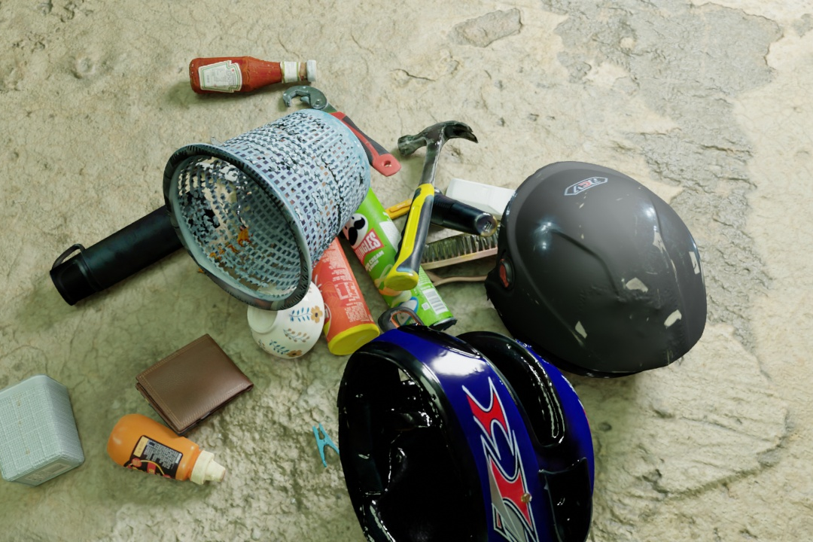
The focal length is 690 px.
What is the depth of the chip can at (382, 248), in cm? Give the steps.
Edge pixels: (362, 202), (443, 330)
Real size across the view ~ 20.9 cm
Apparent size = sqrt((443 - 362)**2 + (330 - 202)**2) = 151 px
Distance from the camera = focal length * real size / apparent size = 690 * 20.9 / 151 = 95.5 cm
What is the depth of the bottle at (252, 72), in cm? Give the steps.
Edge pixels: (189, 76), (315, 72)
Real size across the view ~ 20.7 cm
Apparent size = sqrt((315 - 189)**2 + (76 - 72)**2) = 126 px
Distance from the camera = focal length * real size / apparent size = 690 * 20.7 / 126 = 113.4 cm
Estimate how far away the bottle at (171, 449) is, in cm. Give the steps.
Edge pixels: (110, 434), (225, 472)
Real size across the view ~ 15.4 cm
Apparent size = sqrt((225 - 110)**2 + (472 - 434)**2) = 121 px
Distance from the camera = focal length * real size / apparent size = 690 * 15.4 / 121 = 87.8 cm
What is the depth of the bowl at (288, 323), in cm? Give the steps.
Edge pixels: (252, 335), (325, 306)
Real size across the view ~ 10.4 cm
Apparent size = sqrt((325 - 252)**2 + (335 - 306)**2) = 79 px
Distance from the camera = focal length * real size / apparent size = 690 * 10.4 / 79 = 90.8 cm
